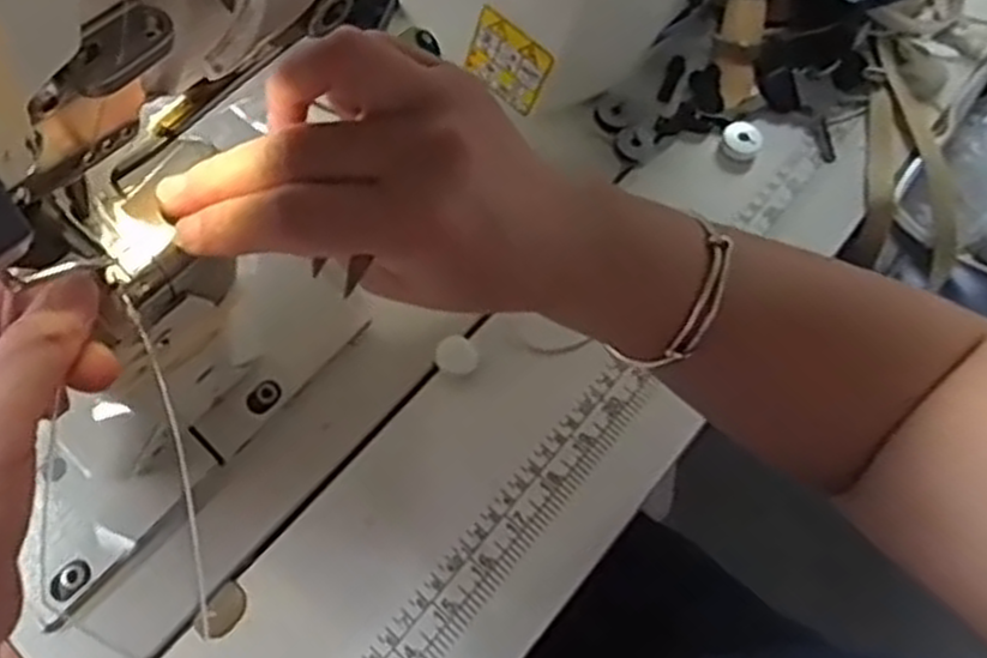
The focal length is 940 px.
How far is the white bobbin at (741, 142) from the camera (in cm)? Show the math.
Edges: (719, 142), (763, 142)
True size: about 2.6 cm
Size in pixels = 763 - 719 = 44 px
Depth = focal length * true size / size in pixels = 940 * 2.6 / 44 = 55.5 cm
